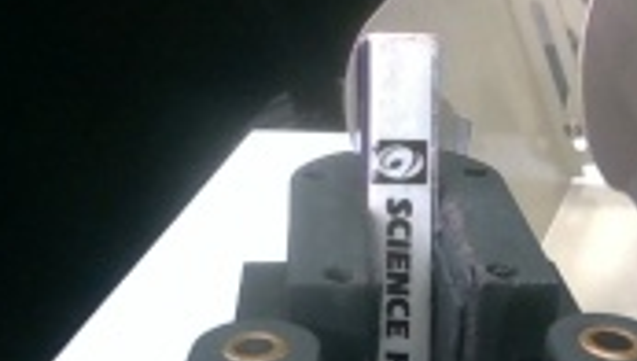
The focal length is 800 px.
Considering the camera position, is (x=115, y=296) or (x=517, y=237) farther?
(x=115, y=296)

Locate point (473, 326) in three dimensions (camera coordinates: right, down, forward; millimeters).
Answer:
(15, 14, 79)

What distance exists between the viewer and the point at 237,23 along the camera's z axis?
1.665m

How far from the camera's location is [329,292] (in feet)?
0.254

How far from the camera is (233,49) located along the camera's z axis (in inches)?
65.67

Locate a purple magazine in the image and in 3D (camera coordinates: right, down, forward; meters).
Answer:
(395,329), at (0.009, 0.017, 0.090)

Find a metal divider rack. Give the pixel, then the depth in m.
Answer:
(620,34), 0.309 m

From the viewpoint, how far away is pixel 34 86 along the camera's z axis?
52.78 inches

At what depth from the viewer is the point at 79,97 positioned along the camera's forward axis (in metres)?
1.411

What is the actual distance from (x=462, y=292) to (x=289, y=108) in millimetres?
1698

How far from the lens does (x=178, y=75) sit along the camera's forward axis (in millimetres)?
1580

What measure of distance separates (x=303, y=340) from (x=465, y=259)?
0.069 feet

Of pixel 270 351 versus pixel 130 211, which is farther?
pixel 130 211

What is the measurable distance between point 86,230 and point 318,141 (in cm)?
94.3

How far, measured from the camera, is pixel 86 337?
537mm

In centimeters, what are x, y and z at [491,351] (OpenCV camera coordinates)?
(1.7, 1.7, 7.9)

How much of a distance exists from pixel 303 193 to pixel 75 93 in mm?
1386

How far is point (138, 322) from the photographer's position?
525 mm

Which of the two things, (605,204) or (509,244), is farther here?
(605,204)
